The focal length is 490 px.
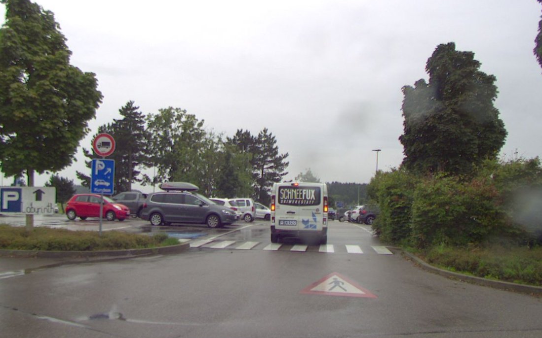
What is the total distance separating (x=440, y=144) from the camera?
18.9 metres

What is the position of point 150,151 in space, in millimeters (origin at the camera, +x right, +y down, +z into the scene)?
(-15956, -2271, 63429)

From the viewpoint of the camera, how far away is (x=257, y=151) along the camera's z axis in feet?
221

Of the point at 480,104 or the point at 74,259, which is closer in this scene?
the point at 74,259

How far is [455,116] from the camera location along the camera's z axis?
1827cm

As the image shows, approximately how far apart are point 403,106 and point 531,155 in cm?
736

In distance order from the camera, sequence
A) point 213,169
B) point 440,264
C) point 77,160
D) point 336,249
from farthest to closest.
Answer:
point 213,169 → point 336,249 → point 77,160 → point 440,264

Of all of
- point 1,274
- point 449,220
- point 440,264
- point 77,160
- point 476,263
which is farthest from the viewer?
point 77,160

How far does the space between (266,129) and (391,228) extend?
54.5 metres

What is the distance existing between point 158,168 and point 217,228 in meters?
49.5

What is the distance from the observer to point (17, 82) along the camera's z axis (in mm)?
11244

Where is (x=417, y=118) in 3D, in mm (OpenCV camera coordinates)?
(5289, -1760, 18826)

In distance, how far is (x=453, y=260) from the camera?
10200 millimetres

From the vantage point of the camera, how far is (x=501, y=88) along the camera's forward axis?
1873 cm

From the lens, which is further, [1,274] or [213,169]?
[213,169]

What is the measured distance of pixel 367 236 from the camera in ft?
64.7

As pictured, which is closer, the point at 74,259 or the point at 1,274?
the point at 1,274

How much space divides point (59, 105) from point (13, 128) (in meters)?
1.37

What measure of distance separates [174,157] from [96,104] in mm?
51872

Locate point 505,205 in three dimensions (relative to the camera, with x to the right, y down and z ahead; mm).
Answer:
(5606, 866, 12551)

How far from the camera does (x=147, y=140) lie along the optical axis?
67.1 m

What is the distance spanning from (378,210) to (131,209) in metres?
18.0

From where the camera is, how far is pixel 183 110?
220ft
